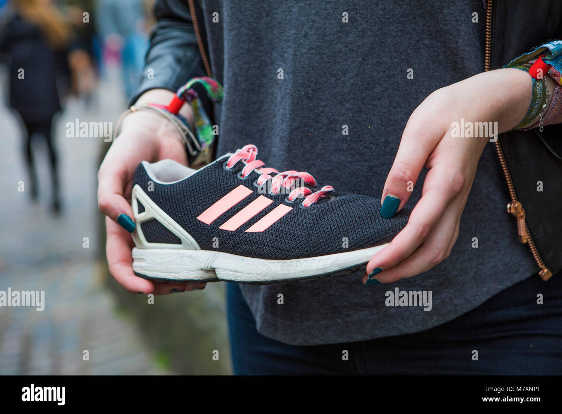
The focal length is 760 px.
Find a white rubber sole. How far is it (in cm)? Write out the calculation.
Pixel: (241, 266)
Opposite edges: (132, 266), (387, 243)
Size in pixels = sqrt((387 - 132)^2 + (266 - 243)^2) = 256 px
True size ≈ 23.4 cm
Distance from the camera = focal length * true size / size in pixels = 760 * 23.4 / 256 = 69.5 cm
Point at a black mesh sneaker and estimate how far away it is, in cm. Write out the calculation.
Pixel: (249, 224)
Opposite edges: (134, 215), (399, 230)
Size in pixels = sqrt((399 - 134)^2 + (230 - 215)^2) = 265 px
True size ≈ 24.7 cm
Distance from the camera = focal length * true size / size in pixels = 760 * 24.7 / 265 = 70.8 cm
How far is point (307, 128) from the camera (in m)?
0.724
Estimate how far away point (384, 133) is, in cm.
70.5
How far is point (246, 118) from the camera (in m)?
0.774
